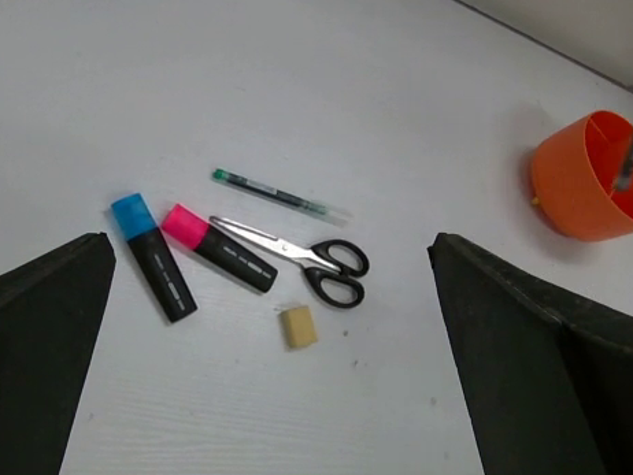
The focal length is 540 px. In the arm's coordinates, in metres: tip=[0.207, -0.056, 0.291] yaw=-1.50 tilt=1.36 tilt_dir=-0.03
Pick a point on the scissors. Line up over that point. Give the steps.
Scissors: pixel (326, 267)
Where the gripper would land: (110, 365)
Error right in the picture: about 0.178 m
Error up in the picture: about 0.096 m
Picture right, in the arm's axes = (cos(yaw), sin(yaw)) = (cos(-1.50), sin(-1.50)) = (0.071, -0.997)
Picture up, in the arm's axes = (-sin(yaw), cos(yaw)) = (0.997, 0.071)
Move = error right * picture right + error up * picture up = 0.178 * (0.071, -0.997) + 0.096 * (0.997, 0.071) = (0.108, -0.171) m
Target = tip + move = (0.207, -0.056) + (0.108, -0.171) = (0.315, -0.227) m
Distance to move = sqrt(0.108^2 + (-0.171)^2) = 0.202 m
Already lined up (within 0.02 m)? 0.202 >= 0.02, so no
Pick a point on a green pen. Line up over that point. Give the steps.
Green pen: pixel (336, 215)
Where the gripper would land: (110, 365)
Error right in the picture: about 0.192 m
Error up in the picture: about 0.151 m
Picture right, in the arm's axes = (cos(yaw), sin(yaw)) = (cos(-1.50), sin(-1.50)) = (0.071, -0.997)
Picture up, in the arm's axes = (-sin(yaw), cos(yaw)) = (0.997, 0.071)
Move = error right * picture right + error up * picture up = 0.192 * (0.071, -0.997) + 0.151 * (0.997, 0.071) = (0.164, -0.181) m
Target = tip + move = (0.207, -0.056) + (0.164, -0.181) = (0.371, -0.237) m
Distance to move = sqrt(0.164^2 + (-0.181)^2) = 0.244 m
Already lined up (within 0.02 m)? 0.244 >= 0.02, so no
